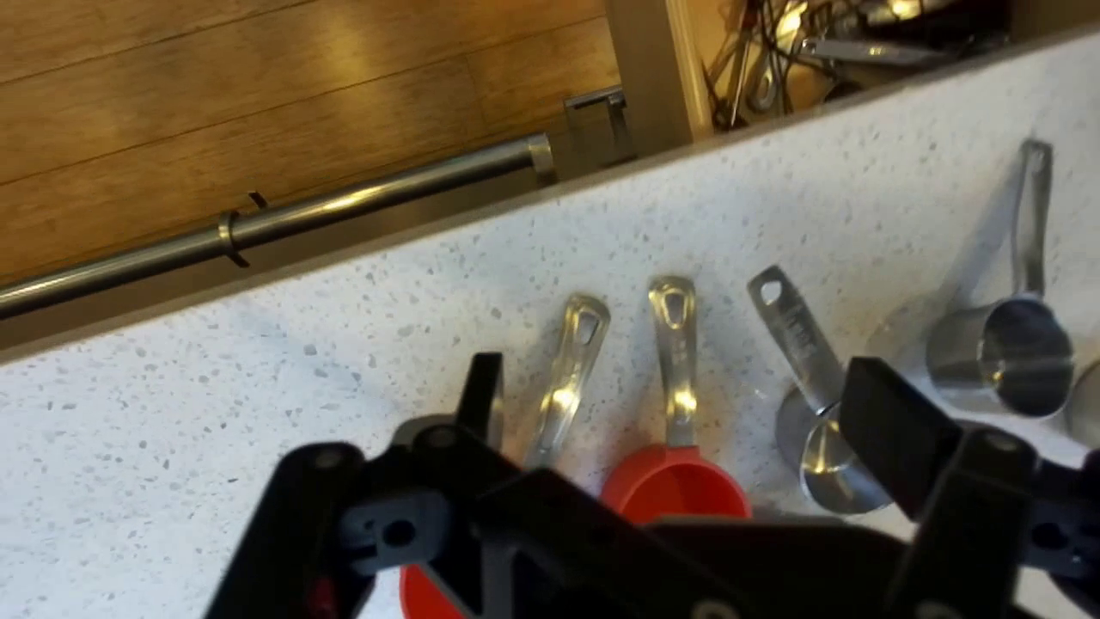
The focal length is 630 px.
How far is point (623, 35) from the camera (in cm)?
37.4
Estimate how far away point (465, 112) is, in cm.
111.9
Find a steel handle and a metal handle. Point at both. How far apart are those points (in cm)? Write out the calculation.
Steel handle: pixel (777, 299), depth ≈ 25.1 cm
Metal handle: pixel (670, 289), depth ≈ 26.9 cm
Gap across the image ≈ 3.9 cm
Depth gap = 26.9 - 25.1 = 1.8 cm
Straight-line distance = √(gap across the image² + depth gap²) = √(3.9² + 1.8²) = 4.3 cm
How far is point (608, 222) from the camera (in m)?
0.259
